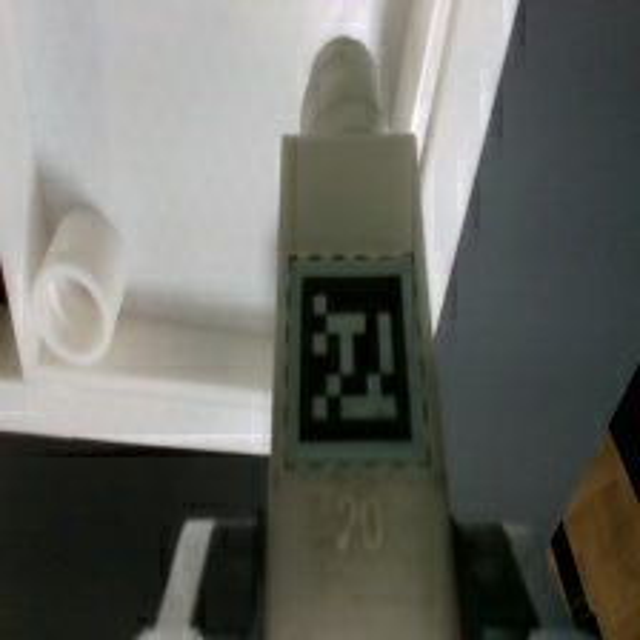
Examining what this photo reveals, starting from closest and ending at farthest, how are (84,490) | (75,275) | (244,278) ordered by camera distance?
(75,275) → (244,278) → (84,490)

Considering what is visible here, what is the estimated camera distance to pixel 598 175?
22.4 centimetres

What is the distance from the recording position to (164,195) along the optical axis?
8.11 inches

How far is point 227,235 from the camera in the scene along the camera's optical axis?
0.711 ft

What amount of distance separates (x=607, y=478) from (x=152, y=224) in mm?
1772

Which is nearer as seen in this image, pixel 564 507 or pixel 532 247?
pixel 532 247

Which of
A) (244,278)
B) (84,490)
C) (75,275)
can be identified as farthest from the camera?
(84,490)

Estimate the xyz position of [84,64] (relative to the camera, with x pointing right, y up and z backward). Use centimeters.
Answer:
(-9.7, 5.7, -18.2)

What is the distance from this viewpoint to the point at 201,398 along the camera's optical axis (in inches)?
8.65

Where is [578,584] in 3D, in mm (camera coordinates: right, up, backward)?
(325, -194, -580)

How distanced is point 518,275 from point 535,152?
0.135 feet

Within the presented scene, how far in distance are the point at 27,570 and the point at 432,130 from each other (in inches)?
12.10

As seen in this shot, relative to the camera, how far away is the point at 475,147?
0.584ft

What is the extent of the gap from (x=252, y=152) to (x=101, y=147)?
0.065 metres

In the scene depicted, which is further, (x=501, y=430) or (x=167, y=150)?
(x=501, y=430)

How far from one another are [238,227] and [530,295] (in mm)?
158

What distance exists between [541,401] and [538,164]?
0.099 m

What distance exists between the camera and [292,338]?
0.269 ft

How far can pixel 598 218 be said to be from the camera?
0.233 metres

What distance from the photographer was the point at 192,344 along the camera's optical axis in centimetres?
22.8

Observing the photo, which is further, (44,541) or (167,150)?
(44,541)

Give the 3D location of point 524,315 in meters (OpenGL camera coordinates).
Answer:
(0.112, 0.000, -0.253)

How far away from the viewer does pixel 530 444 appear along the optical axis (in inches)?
11.55
